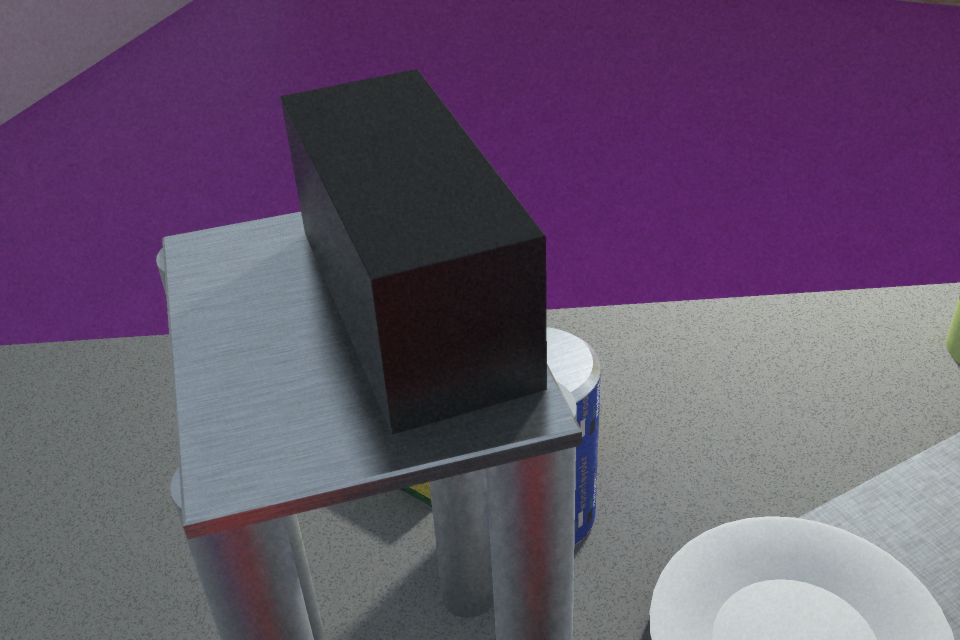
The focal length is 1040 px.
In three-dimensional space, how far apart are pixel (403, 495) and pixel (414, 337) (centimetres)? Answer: roughly 36 cm
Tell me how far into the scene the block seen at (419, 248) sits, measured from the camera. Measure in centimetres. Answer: roughly 29 cm
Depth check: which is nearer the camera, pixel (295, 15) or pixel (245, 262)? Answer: pixel (245, 262)
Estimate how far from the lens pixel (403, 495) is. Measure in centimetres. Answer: roughly 64 cm
